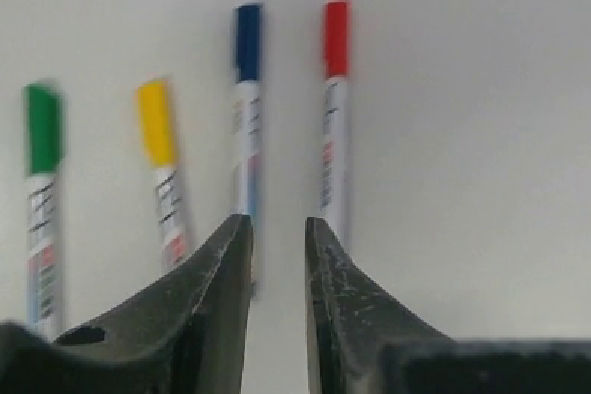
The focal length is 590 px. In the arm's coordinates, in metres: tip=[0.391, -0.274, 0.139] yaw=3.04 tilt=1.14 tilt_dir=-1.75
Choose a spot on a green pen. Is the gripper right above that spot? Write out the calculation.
Green pen: at (44, 133)
Going straight down, the gripper lands at: (268, 273)
Gap right in the picture ≈ -0.102 m
Gap up in the picture ≈ 0.059 m
Picture right, in the arm's axes = (cos(yaw), sin(yaw)) = (cos(3.04), sin(3.04)) = (-0.995, 0.101)
Picture up, in the arm's axes = (-sin(yaw), cos(yaw)) = (-0.101, -0.995)
Move = gap right · picture right + gap up · picture up = -0.102 · (-0.995, 0.101) + 0.059 · (-0.101, -0.995) = (0.096, -0.069) m
New position = tip + move = (0.391, -0.274) + (0.096, -0.069) = (0.487, -0.343) m
Length of the move = √(0.096² + (-0.069)²) = 0.118 m
Lined up (within 0.02 m)? 0.118 ≥ 0.02, so no
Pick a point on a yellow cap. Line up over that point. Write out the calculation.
Yellow cap: at (151, 95)
Going straight down, the gripper lands at: (268, 273)
Gap right in the picture ≈ -0.056 m
Gap up in the picture ≈ 0.079 m
Picture right, in the arm's axes = (cos(yaw), sin(yaw)) = (cos(3.04), sin(3.04)) = (-0.995, 0.101)
Picture up, in the arm's axes = (-sin(yaw), cos(yaw)) = (-0.101, -0.995)
Move = gap right · picture right + gap up · picture up = -0.056 · (-0.995, 0.101) + 0.079 · (-0.101, -0.995) = (0.048, -0.084) m
New position = tip + move = (0.391, -0.274) + (0.048, -0.084) = (0.439, -0.358) m
Length of the move = √(0.048² + (-0.084)²) = 0.097 m
Lined up before the move (within 0.02 m)? 0.097 ≥ 0.02, so no
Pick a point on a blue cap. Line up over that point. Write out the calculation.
Blue cap: at (248, 14)
Going straight down, the gripper lands at: (268, 273)
Gap right in the picture ≈ -0.012 m
Gap up in the picture ≈ 0.121 m
Picture right, in the arm's axes = (cos(yaw), sin(yaw)) = (cos(3.04), sin(3.04)) = (-0.995, 0.101)
Picture up, in the arm's axes = (-sin(yaw), cos(yaw)) = (-0.101, -0.995)
Move = gap right · picture right + gap up · picture up = -0.012 · (-0.995, 0.101) + 0.121 · (-0.101, -0.995) = (0.000, -0.122) m
New position = tip + move = (0.391, -0.274) + (0.000, -0.122) = (0.391, -0.396) m
Length of the move = √(0.000² + (-0.122)²) = 0.122 m
Lined up before the move (within 0.02 m)? 0.122 ≥ 0.02, so no
